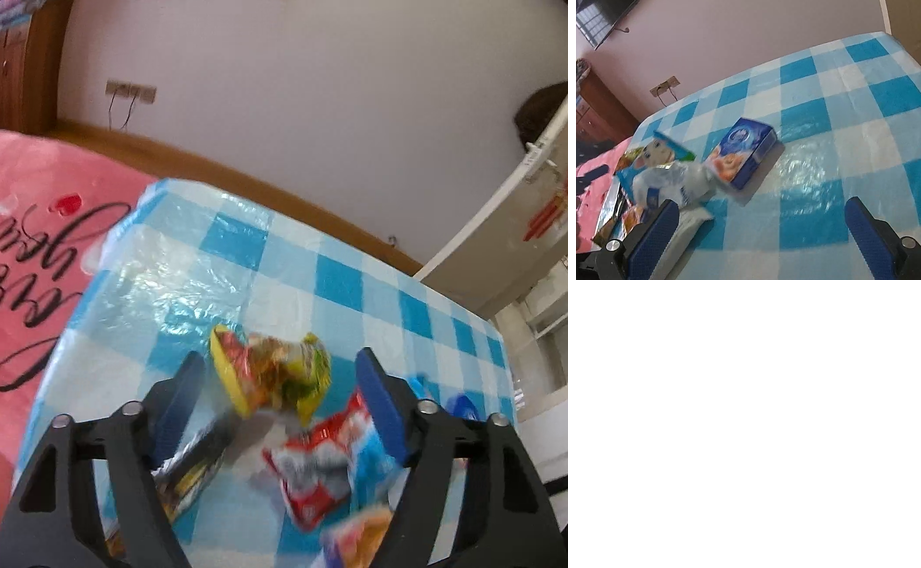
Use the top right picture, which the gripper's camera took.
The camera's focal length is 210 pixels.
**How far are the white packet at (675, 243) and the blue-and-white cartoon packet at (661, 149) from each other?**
about 12.3 centimetres

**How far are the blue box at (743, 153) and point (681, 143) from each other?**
about 16.6 centimetres

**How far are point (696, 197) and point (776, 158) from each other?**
about 9.9 centimetres

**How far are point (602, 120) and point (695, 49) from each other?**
about 121.1 centimetres

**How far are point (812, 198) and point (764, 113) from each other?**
about 14.0 centimetres

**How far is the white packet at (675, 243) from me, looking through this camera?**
about 18.5 centimetres

